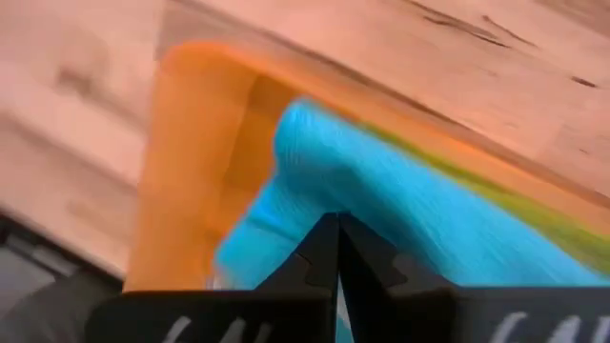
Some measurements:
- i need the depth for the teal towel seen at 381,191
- 10.9 centimeters
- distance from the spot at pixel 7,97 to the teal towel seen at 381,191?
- 26.1 centimeters
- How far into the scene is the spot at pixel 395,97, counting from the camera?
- 14.9 centimeters
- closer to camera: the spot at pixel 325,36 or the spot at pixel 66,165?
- The spot at pixel 325,36
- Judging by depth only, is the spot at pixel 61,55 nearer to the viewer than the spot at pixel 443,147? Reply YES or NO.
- NO
